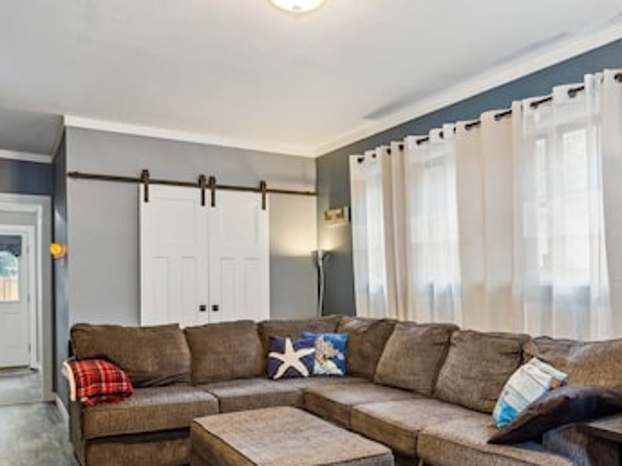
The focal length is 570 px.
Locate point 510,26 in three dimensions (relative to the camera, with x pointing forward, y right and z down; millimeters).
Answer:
(3013, 1044, -1069)

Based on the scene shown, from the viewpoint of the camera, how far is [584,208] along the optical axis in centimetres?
301

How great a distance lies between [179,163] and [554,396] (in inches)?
152

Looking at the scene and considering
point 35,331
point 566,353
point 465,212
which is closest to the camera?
point 566,353

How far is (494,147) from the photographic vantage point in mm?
3546

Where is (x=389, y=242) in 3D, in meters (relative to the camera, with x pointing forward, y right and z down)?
(4.46, 0.62, 0.09)

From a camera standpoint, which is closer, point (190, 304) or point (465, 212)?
point (465, 212)

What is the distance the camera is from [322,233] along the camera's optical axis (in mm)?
5645

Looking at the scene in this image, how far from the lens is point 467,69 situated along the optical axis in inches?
143

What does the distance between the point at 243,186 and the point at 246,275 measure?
2.70 ft

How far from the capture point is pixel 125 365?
3.77m

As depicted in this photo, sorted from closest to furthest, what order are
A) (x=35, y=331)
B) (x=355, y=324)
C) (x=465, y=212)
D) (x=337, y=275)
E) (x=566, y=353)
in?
(x=566, y=353)
(x=465, y=212)
(x=355, y=324)
(x=337, y=275)
(x=35, y=331)

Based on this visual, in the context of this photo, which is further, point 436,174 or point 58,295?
point 58,295

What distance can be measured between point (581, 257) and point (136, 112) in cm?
336

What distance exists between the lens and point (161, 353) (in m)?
3.93

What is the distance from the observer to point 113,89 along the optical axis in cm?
400

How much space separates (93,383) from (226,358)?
104cm

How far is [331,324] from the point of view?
4652 millimetres

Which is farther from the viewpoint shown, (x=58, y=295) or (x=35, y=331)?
(x=35, y=331)

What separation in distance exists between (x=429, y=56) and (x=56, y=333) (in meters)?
4.42

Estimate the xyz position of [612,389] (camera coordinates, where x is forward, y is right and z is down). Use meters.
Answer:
(2.42, 1.34, 0.70)

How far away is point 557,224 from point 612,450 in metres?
1.29

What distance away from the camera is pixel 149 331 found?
4.05m
